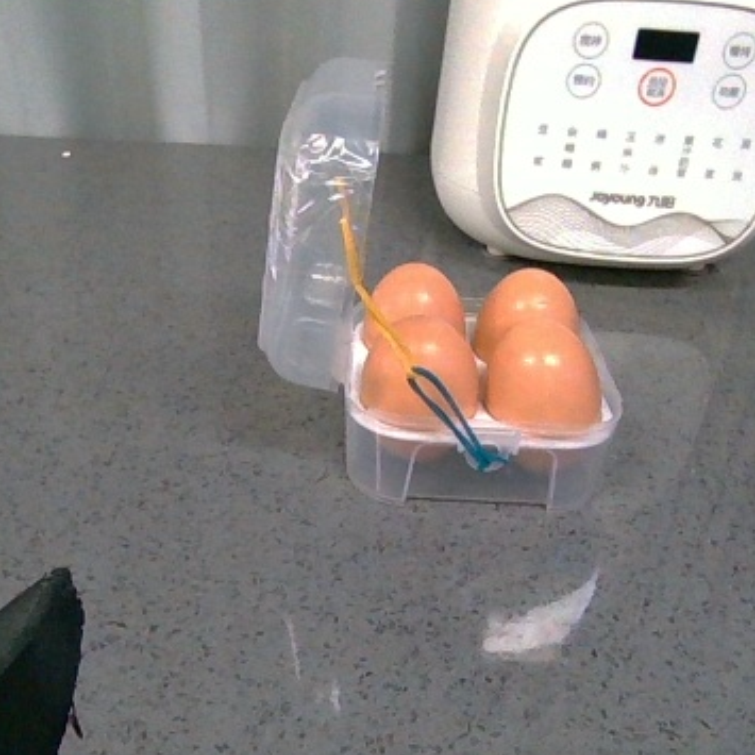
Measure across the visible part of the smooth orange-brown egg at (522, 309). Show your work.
True size ≈ 3.8 cm
Edges: (478, 325), (568, 293)
Size in pixels = √((568 - 478)² + (325 - 293)²) = 96 px
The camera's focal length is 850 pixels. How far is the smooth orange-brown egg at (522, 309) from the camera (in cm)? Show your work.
Depth = focal length · true size / size in pixels = 850 · 3.8 / 96 = 33.6 cm
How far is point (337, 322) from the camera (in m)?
0.275
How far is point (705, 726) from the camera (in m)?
0.234
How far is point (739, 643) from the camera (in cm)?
26.1
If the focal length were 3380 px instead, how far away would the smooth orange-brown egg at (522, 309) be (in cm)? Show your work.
Depth = focal length · true size / size in pixels = 3380 · 3.8 / 96 = 133.8 cm
